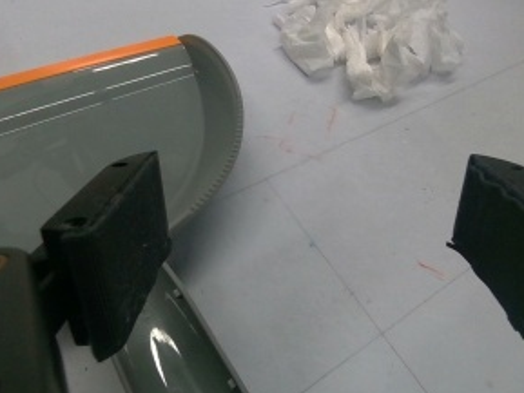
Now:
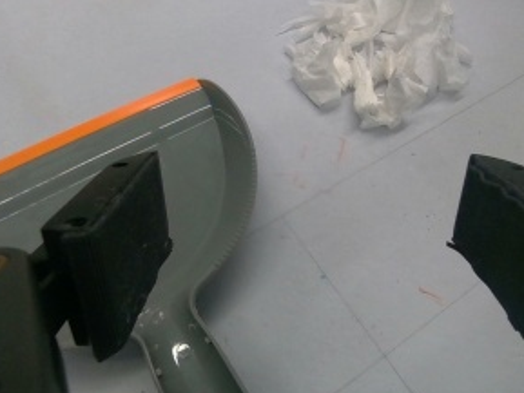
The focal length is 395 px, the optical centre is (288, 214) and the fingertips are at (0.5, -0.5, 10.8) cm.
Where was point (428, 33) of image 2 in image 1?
[424, 9]
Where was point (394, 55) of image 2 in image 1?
[386, 32]
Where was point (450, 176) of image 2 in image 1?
[446, 152]
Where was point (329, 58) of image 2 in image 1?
[321, 24]
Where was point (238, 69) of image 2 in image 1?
[222, 33]
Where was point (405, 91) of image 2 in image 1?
[402, 59]
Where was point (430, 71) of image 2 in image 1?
[425, 48]
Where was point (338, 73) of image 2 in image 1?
[330, 42]
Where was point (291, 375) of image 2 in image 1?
[273, 352]
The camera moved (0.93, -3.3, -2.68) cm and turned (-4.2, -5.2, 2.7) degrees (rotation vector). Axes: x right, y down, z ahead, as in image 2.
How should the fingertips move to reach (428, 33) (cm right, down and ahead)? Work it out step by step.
Match in image 1: (424, 9)
Lens distortion: small
With the camera's turn undone = (424, 9) rotated by (4.2, 5.2, -2.7) degrees = (461, -45)
Parallax in y = -45 - 33 = -78 px
Pixels from centre = -45 - 214 = -259 px
Depth = (focal length * move down - pixels from centre * move ahead) / parallax = (395 * (-3.3) - (-259) * (-2.68)) / (-78) = (-1303.5 - 694.12) / (-78) = -1997.62 / (-78) = 25.6 cm
Right of the camera = (x - centre x) * depth / focal length = (428 - 288) * 25.6 / 395 = 9.1 cm
Down from the camera = (y - centre y) * depth / focal length = (33 - 214) * 25.6 / 395 = -11.7 cm
Offset = (right, down, depth) - fingertips = (9.1, -11.7, 25.6) - (0.5, -0.5, 10.8) = (8.6, -11.2, 14.8) cm
Between the fingers? no
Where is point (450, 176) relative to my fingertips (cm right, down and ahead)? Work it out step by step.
Match in image 1: (446, 152)
Lens distortion: small
With the camera's turn undone = (446, 152) rotated by (4.2, 5.2, -2.7) degrees = (488, 110)
Parallax in y = 110 - 176 = -66 px
Pixels from centre = 110 - 214 = -104 px
Depth = (focal length * move down - pixels from centre * move ahead) / parallax = (395 * (-3.3) - (-104) * (-2.68)) / (-66) = (-1303.5 - 278.72) / (-66) = -1582.22 / (-66) = 24.0 cm
Right of the camera = (x - centre x) * depth / focal length = (450 - 288) * 24.0 / 395 = 9.8 cm
Down from the camera = (y - centre y) * depth / focal length = (176 - 214) * 24.0 / 395 = -2.3 cm
Offset = (right, down, depth) - fingertips = (9.8, -2.3, 24.0) - (0.5, -0.5, 10.8) = (9.3, -1.8, 13.2) cm
Between the fingers? no
